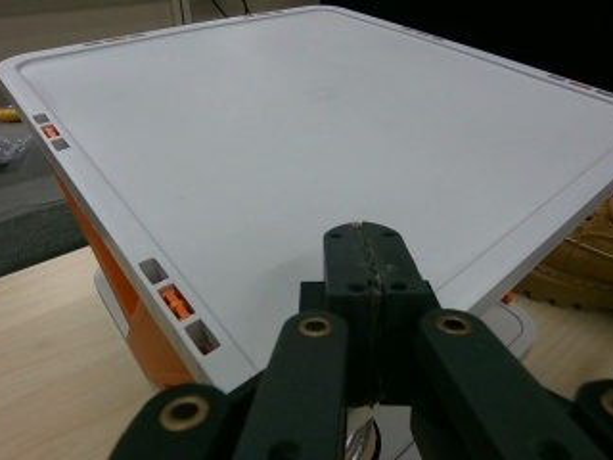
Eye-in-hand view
[request] Estimate how far the surface at (347, 33) lies from the white two-level rack at pixel (303, 123) in the physical scene. Measure in cm. Reply in plain English.
[reply] Approximately 12.7 cm.
[request] Find the depth of the white two-level rack at pixel (303, 123). Measure in cm. Reply in plain English.
[reply] Roughly 18.0 cm from the viewpoint.
[request] Between the surface at (6, 192) and the surface at (403, 190), which is nearer the lens? Reply in plain English.
[reply] The surface at (403, 190) is closer.
[request] Which one is less deep in the scene, the surface at (418, 144) or the surface at (527, 213)? Reply in plain English.
[reply] The nearer one is the surface at (527, 213).
